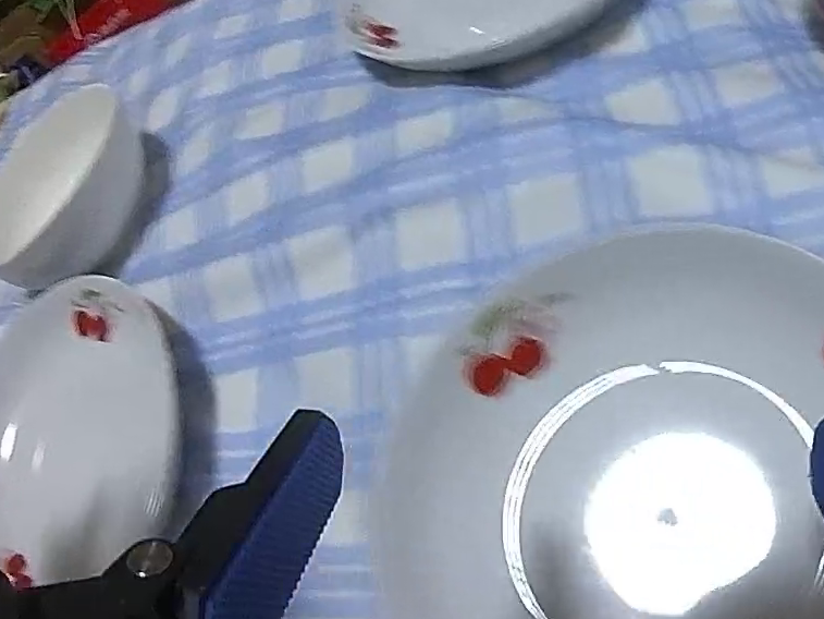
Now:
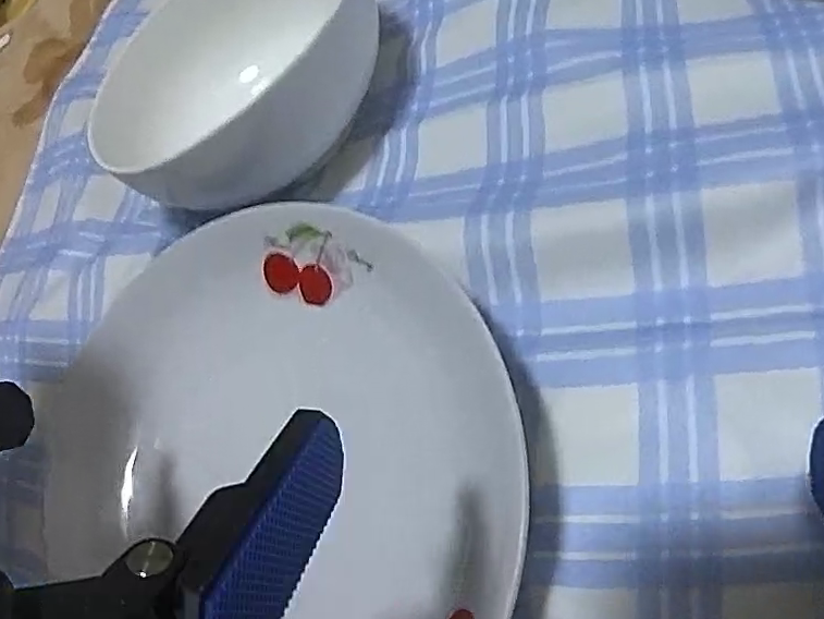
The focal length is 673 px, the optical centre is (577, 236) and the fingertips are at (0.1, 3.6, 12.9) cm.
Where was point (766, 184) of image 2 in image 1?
[328, 228]
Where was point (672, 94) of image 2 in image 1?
[293, 177]
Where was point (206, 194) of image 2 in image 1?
[44, 278]
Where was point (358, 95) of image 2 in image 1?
[131, 200]
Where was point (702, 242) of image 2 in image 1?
[291, 273]
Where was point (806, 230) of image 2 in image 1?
[356, 255]
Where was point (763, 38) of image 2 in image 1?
[362, 124]
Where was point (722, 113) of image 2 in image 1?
[319, 185]
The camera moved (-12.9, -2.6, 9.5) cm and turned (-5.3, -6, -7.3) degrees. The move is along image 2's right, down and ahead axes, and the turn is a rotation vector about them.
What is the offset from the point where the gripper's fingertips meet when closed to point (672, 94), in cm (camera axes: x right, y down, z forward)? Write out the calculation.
Same point in image 1: (293, 177)
Lens distortion: too large to triangulate
Depth by eye ~ 21.6 cm
Right of the camera ~ 3.1 cm
Down from the camera ~ -4.7 cm
Offset = (right, down, depth) - fingertips = (3.1, -4.7, 21.6) - (0.1, 3.6, 12.9) = (3.0, -8.3, 8.7) cm
Would closing now pinch that exact spot? no
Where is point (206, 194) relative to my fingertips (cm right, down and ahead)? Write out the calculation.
Same point in image 1: (44, 278)
Lens distortion: too large to triangulate
Depth by eye ~ 21.6 cm
Right of the camera ~ -13.4 cm
Down from the camera ~ -1.5 cm
Offset = (right, down, depth) - fingertips = (-13.4, -1.5, 21.6) - (0.1, 3.6, 12.9) = (-13.5, -5.1, 8.7) cm
Would closing now pinch that exact spot? no
